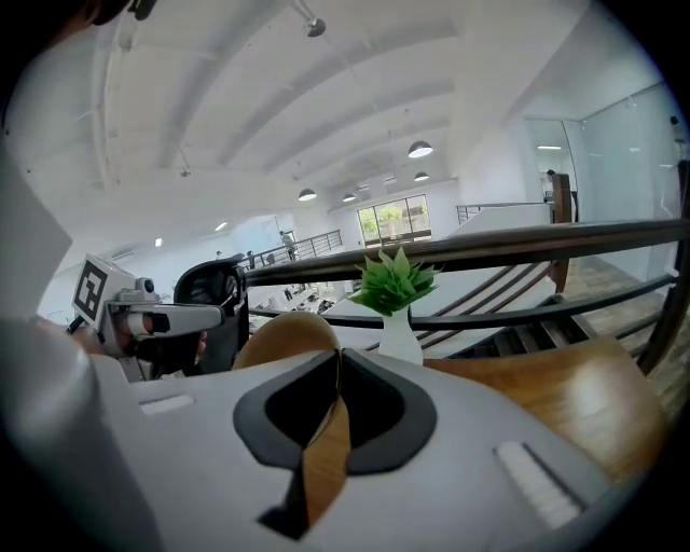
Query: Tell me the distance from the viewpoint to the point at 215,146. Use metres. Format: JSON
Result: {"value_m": 2.60}
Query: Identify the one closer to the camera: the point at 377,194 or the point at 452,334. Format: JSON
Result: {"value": "point at 452,334"}
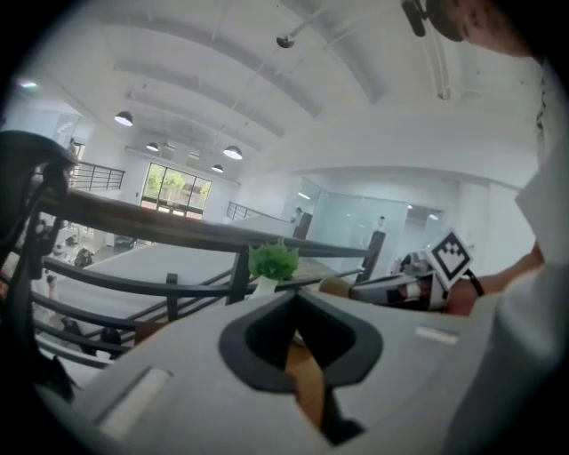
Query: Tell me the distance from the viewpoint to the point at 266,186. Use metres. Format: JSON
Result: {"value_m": 4.49}
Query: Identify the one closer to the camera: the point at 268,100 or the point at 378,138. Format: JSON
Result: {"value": "point at 378,138"}
